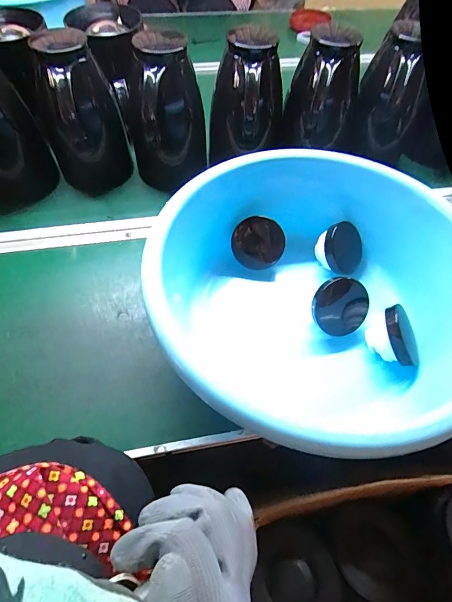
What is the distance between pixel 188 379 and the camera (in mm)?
317

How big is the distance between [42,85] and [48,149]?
128 mm

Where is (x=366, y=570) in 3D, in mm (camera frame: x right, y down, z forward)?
(179, 344, 449)

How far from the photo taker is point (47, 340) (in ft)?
1.550

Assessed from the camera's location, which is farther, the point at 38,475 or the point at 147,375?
the point at 147,375

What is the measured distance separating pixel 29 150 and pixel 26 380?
0.422 m

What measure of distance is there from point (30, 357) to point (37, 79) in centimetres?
40.4

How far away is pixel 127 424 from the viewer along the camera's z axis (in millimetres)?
412

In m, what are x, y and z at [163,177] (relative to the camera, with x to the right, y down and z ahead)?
(-0.109, -0.215, 0.612)

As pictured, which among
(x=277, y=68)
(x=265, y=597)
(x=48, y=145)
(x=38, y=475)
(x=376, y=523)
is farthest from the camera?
(x=48, y=145)

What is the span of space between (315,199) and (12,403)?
47.7 cm

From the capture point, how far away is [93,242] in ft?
1.854

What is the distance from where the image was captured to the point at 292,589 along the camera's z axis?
42.0cm

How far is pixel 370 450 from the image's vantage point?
285mm

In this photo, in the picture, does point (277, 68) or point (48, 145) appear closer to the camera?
point (277, 68)

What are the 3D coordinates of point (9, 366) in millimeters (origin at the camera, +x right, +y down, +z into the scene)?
(-278, 84, 452)

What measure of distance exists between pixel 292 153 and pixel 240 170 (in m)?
0.077

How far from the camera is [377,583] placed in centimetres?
44.0

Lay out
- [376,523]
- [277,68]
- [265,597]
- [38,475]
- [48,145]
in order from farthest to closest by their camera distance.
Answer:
[48,145], [277,68], [376,523], [265,597], [38,475]

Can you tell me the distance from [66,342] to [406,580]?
53.7 cm

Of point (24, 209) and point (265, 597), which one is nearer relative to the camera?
point (265, 597)

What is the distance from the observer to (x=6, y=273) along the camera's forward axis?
52.7 centimetres

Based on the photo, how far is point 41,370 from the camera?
44.6cm
